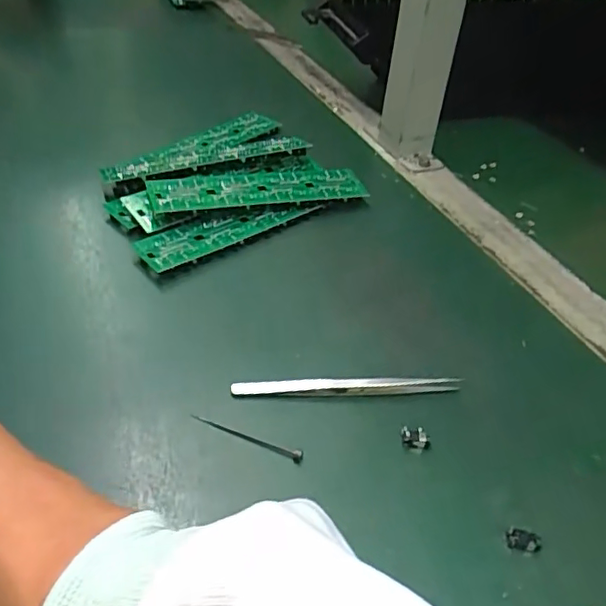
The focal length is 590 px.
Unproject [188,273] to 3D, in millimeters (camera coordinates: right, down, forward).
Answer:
(-82, -21, 423)

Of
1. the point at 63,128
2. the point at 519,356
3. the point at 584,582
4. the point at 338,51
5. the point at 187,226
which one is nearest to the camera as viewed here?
the point at 584,582

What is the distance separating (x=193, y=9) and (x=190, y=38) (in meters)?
0.076

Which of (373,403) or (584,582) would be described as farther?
(373,403)

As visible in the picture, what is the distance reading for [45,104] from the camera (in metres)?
0.933

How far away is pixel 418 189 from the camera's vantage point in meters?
0.542

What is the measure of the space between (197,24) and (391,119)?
19.28 inches

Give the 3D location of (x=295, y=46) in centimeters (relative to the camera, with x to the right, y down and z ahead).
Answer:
(-1.0, -35.1, 80.7)

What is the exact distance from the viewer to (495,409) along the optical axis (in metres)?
0.354

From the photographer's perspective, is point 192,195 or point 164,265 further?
point 192,195

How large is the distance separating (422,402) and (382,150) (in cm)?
31.6

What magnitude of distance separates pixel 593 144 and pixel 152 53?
64.9 centimetres

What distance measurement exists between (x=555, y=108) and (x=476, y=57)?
0.420 feet

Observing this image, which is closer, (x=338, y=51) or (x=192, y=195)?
(x=192, y=195)

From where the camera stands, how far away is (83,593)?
182 mm

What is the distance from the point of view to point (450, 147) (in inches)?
26.18

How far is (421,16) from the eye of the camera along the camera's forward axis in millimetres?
507

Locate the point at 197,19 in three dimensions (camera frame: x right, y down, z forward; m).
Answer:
(-0.167, -0.450, 0.932)

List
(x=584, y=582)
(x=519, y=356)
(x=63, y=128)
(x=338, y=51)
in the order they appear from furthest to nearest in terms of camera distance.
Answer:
(x=63, y=128) > (x=338, y=51) > (x=519, y=356) > (x=584, y=582)

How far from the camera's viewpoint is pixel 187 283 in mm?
416

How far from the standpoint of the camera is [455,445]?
1.090ft

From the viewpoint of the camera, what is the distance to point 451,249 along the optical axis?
47.9 centimetres

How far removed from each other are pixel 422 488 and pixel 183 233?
0.251 metres
